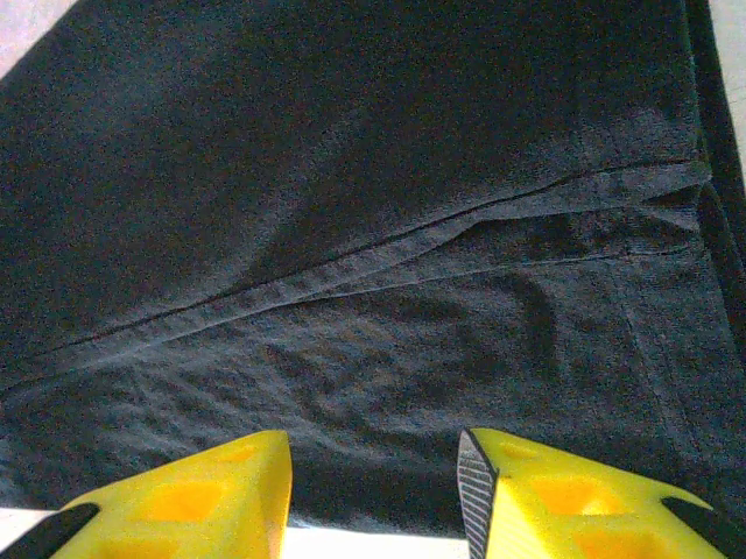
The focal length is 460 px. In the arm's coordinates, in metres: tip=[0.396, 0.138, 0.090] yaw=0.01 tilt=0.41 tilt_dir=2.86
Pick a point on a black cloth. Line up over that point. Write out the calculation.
Black cloth: pixel (371, 230)
Going straight down, the gripper lands at: (454, 317)
Offset right in the picture ≈ -0.028 m
Offset up in the picture ≈ 0.029 m
Picture right, in the arm's axes = (cos(yaw), sin(yaw)) = (cos(0.01), sin(0.01)) = (1.000, 0.010)
Picture up, in the arm's axes = (-sin(yaw), cos(yaw)) = (-0.010, 1.000)
Move = offset right × picture right + offset up × picture up = -0.028 × (1.000, 0.010) + 0.029 × (-0.010, 1.000) = (-0.028, 0.029) m
New position = tip + move = (0.396, 0.138) + (-0.028, 0.029) = (0.368, 0.167) m
Length of the move = √((-0.028)² + 0.029²) = 0.040 m
Already lined up (within 0.02 m)? 0.040 ≥ 0.02, so no
